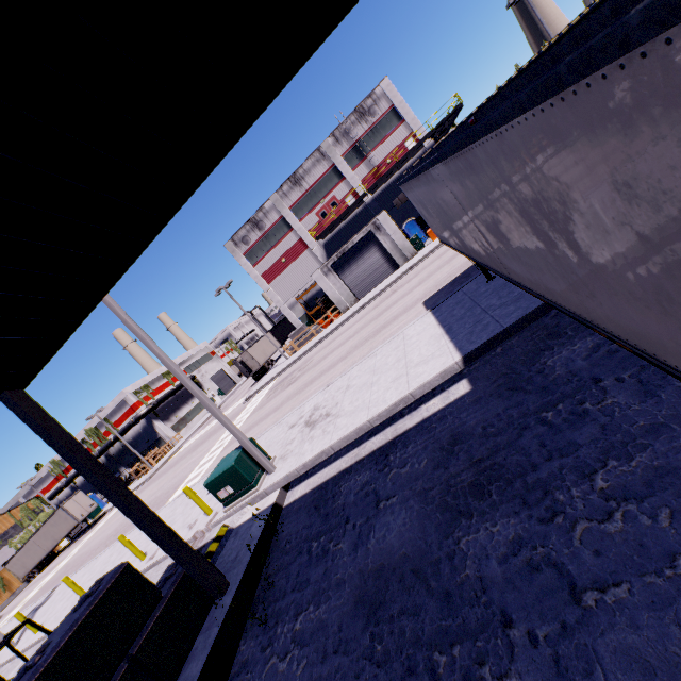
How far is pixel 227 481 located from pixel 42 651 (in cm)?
493

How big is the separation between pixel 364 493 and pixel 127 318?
756cm

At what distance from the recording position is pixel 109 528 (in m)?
28.1

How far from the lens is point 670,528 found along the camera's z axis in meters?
3.26

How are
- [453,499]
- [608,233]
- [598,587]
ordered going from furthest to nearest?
[453,499], [598,587], [608,233]

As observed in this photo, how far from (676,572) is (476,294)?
26.5 ft

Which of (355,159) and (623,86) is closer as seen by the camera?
(623,86)

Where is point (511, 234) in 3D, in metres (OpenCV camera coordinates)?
(2.21, -1.37, 4.41)

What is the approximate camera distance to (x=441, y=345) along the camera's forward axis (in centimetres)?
888

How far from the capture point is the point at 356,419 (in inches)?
345

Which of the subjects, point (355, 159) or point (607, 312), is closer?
point (607, 312)

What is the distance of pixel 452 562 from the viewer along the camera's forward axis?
452 cm

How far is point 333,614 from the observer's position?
5.20 m

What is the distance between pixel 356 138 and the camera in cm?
3591

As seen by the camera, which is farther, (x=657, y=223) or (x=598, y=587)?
(x=598, y=587)

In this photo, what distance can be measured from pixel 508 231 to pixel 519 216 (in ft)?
2.62

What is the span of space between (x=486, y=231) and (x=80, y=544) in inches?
1781

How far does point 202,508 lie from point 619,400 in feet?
36.9

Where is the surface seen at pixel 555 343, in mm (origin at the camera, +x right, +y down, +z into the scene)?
(4091, 51, 6465)

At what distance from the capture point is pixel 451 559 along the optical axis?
456 cm

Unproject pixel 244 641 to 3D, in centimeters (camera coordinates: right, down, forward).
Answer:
(-172, 538, 610)

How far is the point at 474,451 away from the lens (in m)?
5.78

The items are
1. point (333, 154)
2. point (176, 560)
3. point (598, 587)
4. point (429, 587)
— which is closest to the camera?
point (598, 587)
